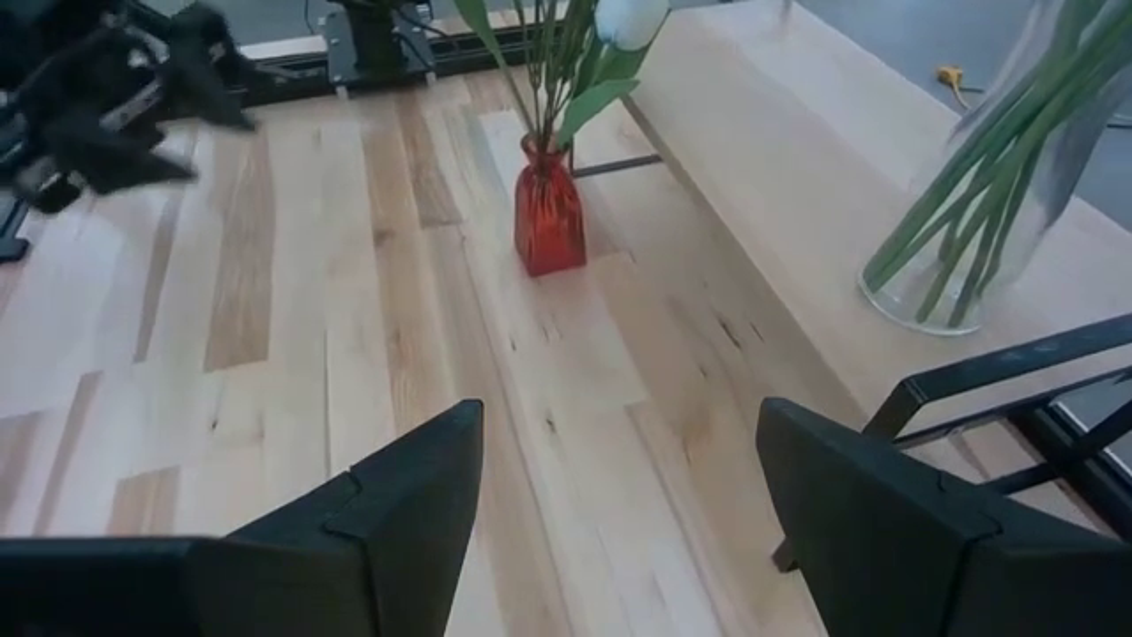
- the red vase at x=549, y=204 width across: 5 cm
